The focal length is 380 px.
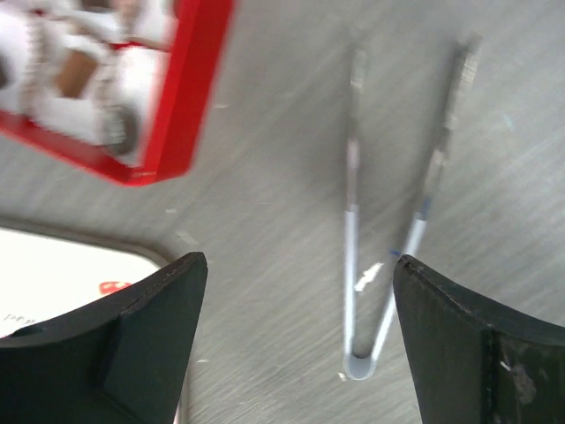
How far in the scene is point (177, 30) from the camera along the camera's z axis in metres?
0.222

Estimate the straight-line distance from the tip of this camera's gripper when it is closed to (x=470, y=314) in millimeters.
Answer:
74

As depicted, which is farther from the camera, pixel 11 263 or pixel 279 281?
pixel 11 263

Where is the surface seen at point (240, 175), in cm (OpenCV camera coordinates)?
(-3.1, -2.8, 29.4)

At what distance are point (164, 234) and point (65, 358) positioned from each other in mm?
266

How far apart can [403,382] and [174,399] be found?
0.749ft

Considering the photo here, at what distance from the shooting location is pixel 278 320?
0.312 m

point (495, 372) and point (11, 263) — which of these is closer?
point (495, 372)

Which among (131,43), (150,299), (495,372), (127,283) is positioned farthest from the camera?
(127,283)

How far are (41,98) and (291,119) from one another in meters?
0.197

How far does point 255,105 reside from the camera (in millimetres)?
280

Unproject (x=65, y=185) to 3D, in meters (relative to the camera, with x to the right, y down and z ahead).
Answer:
(-0.188, -0.023, 0.342)

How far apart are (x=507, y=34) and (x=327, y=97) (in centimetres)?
11.6

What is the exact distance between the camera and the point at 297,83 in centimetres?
26.8

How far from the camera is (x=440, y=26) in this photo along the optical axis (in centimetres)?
23.5

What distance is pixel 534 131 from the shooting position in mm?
232

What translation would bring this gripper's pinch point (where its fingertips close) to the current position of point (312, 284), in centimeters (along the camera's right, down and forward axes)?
(1.8, 3.7, 14.8)

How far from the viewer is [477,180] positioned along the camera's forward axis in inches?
9.75

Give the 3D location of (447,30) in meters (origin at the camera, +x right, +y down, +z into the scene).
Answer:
(0.104, -0.114, 0.235)

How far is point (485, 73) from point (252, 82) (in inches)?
6.12

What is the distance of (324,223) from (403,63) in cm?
12.2

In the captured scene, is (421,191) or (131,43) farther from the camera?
(131,43)

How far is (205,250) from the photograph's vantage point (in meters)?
0.317

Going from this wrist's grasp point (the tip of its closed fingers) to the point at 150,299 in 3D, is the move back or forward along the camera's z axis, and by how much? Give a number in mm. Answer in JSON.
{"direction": "back", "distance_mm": 49}

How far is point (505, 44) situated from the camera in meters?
0.227

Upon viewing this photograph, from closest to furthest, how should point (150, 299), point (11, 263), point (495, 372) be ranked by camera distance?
point (495, 372) → point (150, 299) → point (11, 263)

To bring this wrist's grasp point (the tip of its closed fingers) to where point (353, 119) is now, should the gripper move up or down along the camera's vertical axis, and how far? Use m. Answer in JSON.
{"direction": "up", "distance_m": 0.084}
